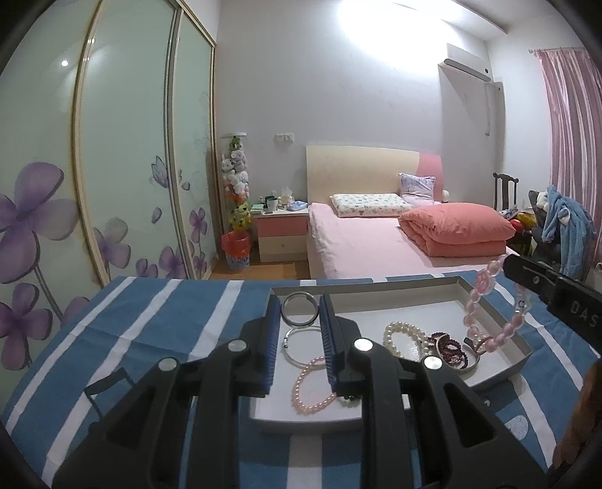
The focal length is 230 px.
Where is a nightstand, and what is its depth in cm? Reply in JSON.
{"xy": [281, 230], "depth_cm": 199.7}
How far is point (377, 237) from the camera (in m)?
1.427
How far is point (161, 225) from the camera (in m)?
1.198
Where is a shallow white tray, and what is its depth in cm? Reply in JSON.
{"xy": [431, 304], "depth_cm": 31.9}
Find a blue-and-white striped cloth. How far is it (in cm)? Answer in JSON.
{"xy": [141, 321], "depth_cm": 28.9}
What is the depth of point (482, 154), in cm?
206.9
